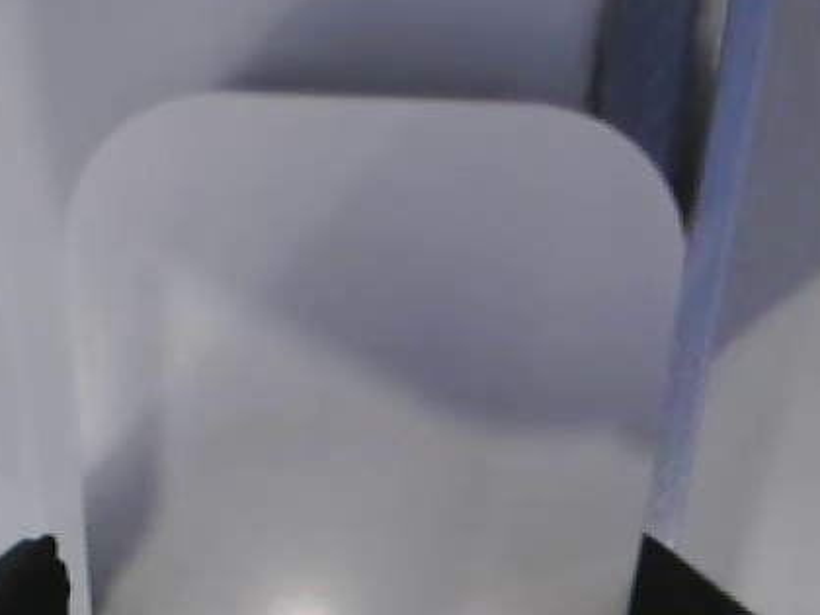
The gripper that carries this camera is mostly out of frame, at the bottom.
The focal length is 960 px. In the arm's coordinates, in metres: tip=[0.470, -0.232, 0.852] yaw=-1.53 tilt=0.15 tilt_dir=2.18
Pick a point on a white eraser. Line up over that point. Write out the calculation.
White eraser: at (369, 471)
Going straight down, the gripper lands at: (325, 595)
Error right in the image ≈ 0.006 m
Error up in the image ≈ 0.024 m
Image right, in the arm's axes = (cos(yaw), sin(yaw)) = (cos(-1.53), sin(-1.53)) = (0.041, -0.999)
Image up, in the arm's axes = (-sin(yaw), cos(yaw)) = (0.999, 0.041)
Move = error right × image right + error up × image up = 0.006 × (0.041, -0.999) + 0.024 × (0.999, 0.041) = (0.024, -0.005) m
New position = tip + move = (0.470, -0.232) + (0.024, -0.005) = (0.494, -0.237) m
Distance to move = √(0.024² + (-0.005)²) = 0.025 m
Lined up before the move (within 0.02 m)? 0.025 ≥ 0.02, so no
